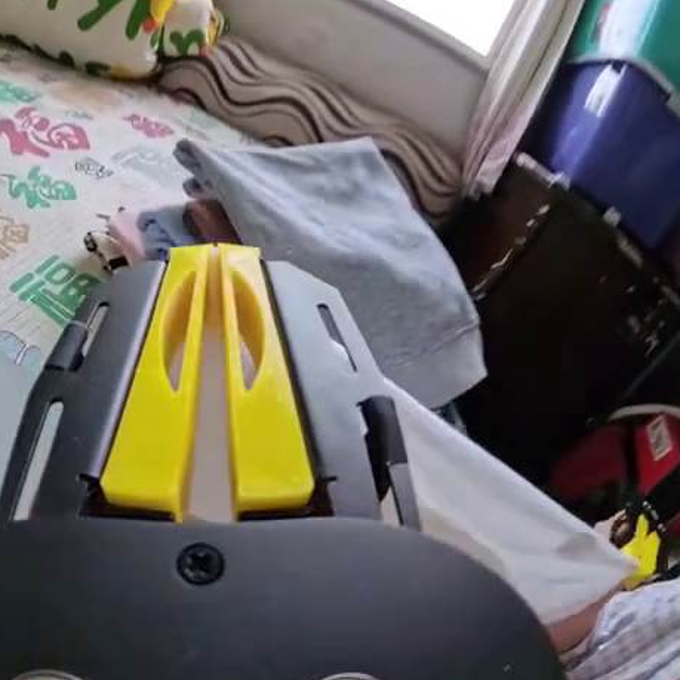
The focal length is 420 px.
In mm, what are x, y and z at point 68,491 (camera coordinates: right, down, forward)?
(-42, 28, 57)

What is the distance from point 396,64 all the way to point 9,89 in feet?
4.100

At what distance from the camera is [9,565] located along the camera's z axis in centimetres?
4.2

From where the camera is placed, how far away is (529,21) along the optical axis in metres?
1.049

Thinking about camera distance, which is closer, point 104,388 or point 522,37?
point 104,388

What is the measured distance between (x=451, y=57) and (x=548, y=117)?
1.410 feet

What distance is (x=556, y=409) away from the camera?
116.0 centimetres

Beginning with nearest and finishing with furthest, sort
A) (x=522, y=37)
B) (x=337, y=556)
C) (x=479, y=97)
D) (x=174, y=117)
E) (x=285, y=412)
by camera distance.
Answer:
(x=337, y=556), (x=285, y=412), (x=174, y=117), (x=522, y=37), (x=479, y=97)

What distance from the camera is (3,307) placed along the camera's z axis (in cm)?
33.4

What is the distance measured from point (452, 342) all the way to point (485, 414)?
76.3 cm

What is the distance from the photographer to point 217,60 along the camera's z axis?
1035mm

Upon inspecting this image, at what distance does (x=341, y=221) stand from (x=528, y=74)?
1089 mm

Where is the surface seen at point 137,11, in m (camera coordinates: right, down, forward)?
(-0.486, -0.847, 0.751)

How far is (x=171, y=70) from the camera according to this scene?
1008 millimetres

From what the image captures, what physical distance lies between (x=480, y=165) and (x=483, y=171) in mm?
48

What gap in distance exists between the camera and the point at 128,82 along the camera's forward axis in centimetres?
95.5

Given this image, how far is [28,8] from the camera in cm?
65.3

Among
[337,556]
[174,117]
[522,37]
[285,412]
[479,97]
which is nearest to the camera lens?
[337,556]

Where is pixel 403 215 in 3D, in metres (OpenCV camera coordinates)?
(0.090, -0.161, 0.548)

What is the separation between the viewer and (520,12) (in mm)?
1177

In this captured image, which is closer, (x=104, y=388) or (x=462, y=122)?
(x=104, y=388)

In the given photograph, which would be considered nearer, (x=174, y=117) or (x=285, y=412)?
(x=285, y=412)

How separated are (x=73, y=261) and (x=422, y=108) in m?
1.324
